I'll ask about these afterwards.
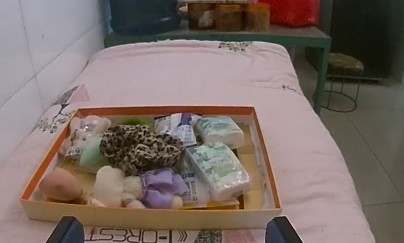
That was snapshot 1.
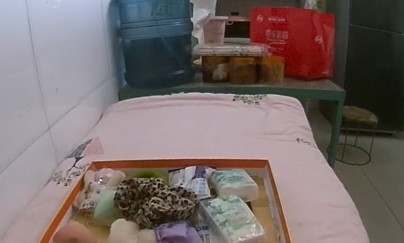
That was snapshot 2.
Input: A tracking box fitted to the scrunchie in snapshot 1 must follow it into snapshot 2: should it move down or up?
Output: down
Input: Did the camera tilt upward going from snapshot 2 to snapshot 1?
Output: no
